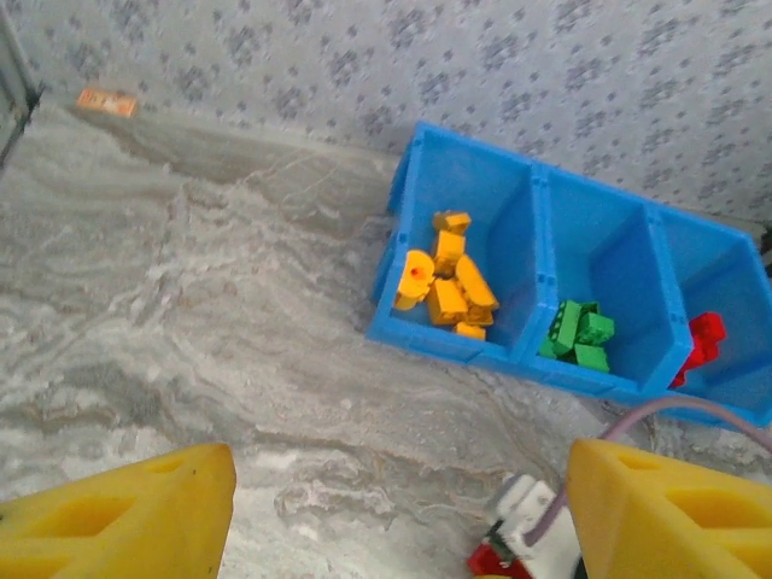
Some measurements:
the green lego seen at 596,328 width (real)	3.9 cm
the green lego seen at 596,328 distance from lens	53.0 cm
